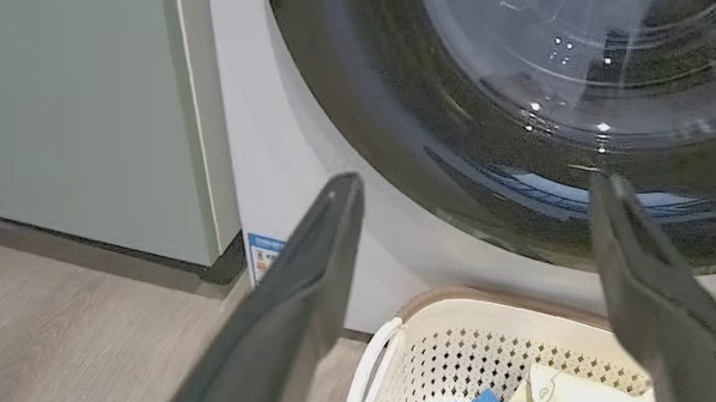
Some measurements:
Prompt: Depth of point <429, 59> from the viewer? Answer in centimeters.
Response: 42.6 centimeters

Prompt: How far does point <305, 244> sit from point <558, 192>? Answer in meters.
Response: 0.380 meters

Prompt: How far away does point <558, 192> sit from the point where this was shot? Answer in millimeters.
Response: 435 millimeters

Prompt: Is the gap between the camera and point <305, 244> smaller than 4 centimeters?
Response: No

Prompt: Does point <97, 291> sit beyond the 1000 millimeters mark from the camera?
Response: No

